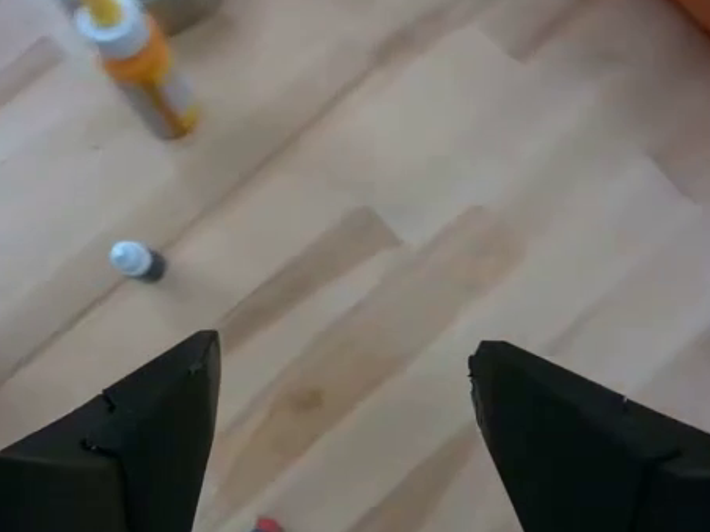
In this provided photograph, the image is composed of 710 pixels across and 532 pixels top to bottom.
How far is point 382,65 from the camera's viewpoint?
31.5cm

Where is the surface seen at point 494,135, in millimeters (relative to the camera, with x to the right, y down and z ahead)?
(81, -77, 310)

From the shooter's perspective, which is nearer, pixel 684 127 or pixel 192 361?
pixel 192 361

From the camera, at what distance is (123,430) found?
6.0cm

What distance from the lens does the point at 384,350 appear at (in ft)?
0.941

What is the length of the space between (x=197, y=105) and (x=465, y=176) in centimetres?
16.8

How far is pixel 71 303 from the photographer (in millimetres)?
284

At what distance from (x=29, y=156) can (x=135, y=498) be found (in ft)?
1.020

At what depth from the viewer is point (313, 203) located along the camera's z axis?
29.9 centimetres

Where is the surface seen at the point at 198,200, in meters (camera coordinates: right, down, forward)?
(-0.094, -0.040, 0.297)

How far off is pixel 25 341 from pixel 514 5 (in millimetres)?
360

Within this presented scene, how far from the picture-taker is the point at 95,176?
0.297m

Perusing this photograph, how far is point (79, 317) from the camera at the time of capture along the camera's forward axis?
11.13 inches

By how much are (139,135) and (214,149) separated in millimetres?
49

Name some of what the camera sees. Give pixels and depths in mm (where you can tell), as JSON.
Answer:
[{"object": "dark bottle", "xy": [135, 259], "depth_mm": 254}, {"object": "red cap", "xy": [264, 528]}]

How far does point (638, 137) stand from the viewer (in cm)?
31.3
